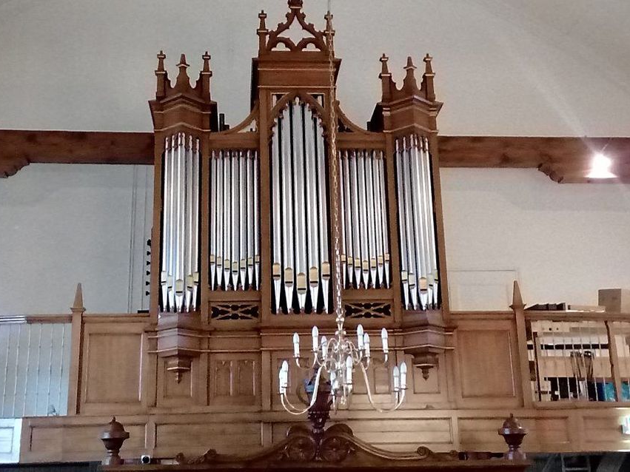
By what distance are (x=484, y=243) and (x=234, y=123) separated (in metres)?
3.70

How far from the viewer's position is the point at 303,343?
348 inches

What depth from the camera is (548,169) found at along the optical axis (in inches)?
452

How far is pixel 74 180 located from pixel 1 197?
945 mm

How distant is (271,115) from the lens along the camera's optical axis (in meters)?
9.54

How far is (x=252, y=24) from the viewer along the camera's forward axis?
464 inches

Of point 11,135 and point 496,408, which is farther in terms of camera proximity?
point 11,135

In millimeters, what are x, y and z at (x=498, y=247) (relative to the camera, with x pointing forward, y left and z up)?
(11575, -2451, -153)

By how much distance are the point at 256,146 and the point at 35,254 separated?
3.43 metres

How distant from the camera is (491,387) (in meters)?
8.98

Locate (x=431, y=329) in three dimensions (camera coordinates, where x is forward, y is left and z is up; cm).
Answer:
(880, -119, -95)

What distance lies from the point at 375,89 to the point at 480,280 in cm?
294

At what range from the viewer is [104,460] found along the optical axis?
7.41 meters

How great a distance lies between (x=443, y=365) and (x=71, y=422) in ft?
12.5

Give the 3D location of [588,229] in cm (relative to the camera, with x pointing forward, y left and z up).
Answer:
(1182, -372, 9)

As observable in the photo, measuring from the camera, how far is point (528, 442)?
28.9 ft

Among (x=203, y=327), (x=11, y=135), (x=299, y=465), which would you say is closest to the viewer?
(x=299, y=465)

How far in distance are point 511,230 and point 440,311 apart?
10.3ft

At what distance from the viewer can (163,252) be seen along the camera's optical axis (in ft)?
29.3

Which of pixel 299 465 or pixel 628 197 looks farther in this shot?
pixel 628 197

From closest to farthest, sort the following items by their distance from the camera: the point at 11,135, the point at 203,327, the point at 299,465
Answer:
the point at 299,465 < the point at 203,327 < the point at 11,135

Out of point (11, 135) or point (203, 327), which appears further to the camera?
point (11, 135)

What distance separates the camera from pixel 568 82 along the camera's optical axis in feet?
40.3
